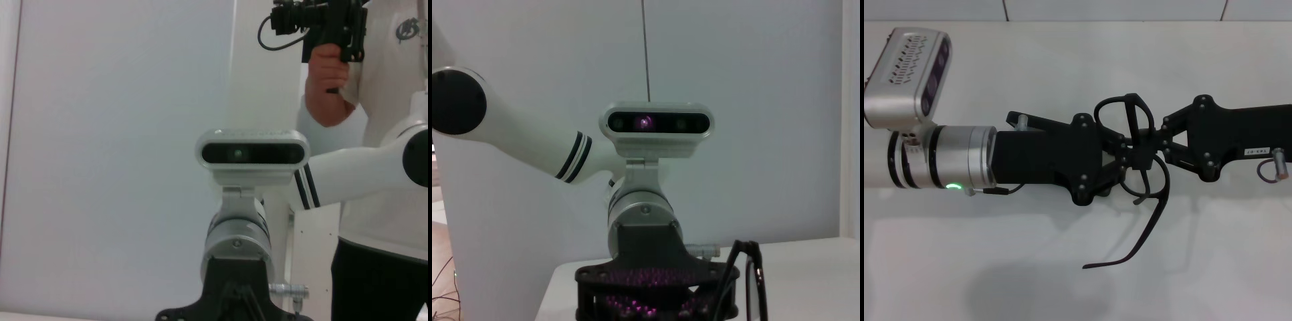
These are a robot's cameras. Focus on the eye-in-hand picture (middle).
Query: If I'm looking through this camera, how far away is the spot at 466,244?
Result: The z-distance from the camera to the spot at 466,244 is 75.3 centimetres.
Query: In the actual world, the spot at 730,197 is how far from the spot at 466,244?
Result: The spot at 730,197 and the spot at 466,244 sit about 50.7 centimetres from each other.
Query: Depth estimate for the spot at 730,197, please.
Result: The z-distance from the camera to the spot at 730,197 is 80.9 centimetres.
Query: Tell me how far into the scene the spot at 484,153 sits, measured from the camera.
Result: The range from the camera to the spot at 484,153 is 72.5 centimetres.
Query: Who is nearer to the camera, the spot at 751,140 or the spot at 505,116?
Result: Weighing the spot at 751,140 against the spot at 505,116 for camera distance, the nearer is the spot at 505,116.
